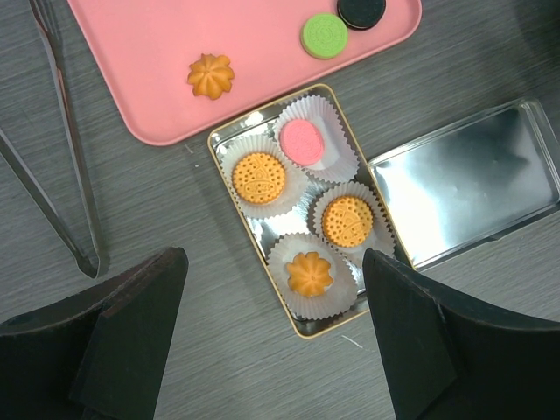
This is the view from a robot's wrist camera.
Estimate depth: the point at column 119, row 333. Measure in cm. Reply in plain English. Approximately 8.7 cm.
whats closer to the camera the point at column 365, row 168 or the point at column 468, row 346
Reply in plain English. The point at column 468, row 346 is nearer.
what depth is the point at column 544, row 287 at
Measure in cm. Reply in plain English. Looks like 34.7 cm.
Where along the depth axis is the point at column 285, row 155, counting from the camera, in cm? Reply in plain English. About 30.9 cm.
